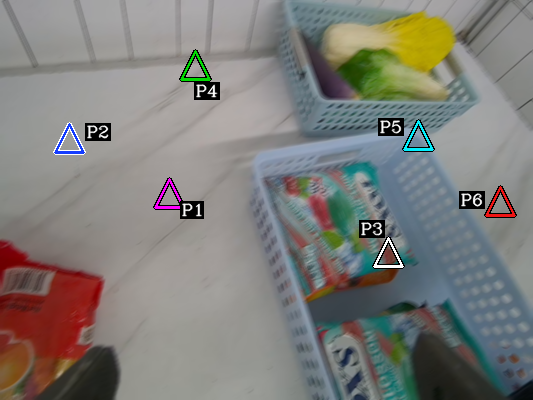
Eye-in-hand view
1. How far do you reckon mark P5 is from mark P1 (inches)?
~13.0 in
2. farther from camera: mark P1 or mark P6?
Mark P6
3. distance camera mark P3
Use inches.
~13.6 in
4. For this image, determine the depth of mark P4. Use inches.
~18.4 in
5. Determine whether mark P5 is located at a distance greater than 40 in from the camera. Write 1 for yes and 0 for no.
0
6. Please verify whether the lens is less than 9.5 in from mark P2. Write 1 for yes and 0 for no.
0
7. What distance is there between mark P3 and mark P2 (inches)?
~16.0 in
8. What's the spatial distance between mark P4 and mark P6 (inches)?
~21.8 in
